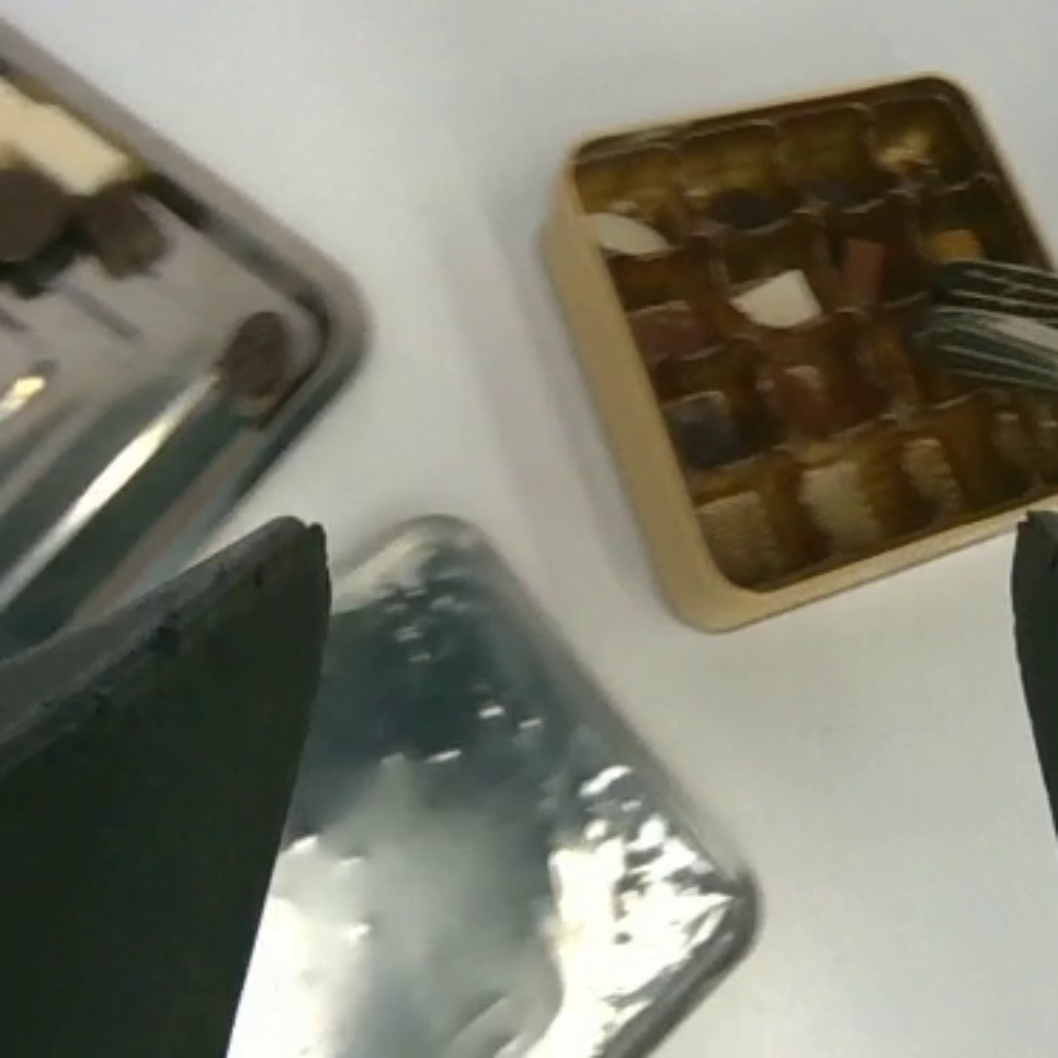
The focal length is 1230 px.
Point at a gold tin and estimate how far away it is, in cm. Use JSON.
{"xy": [818, 463], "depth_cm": 44.4}
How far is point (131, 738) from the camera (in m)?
0.09
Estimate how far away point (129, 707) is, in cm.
9.3
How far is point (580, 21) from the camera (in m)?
0.54
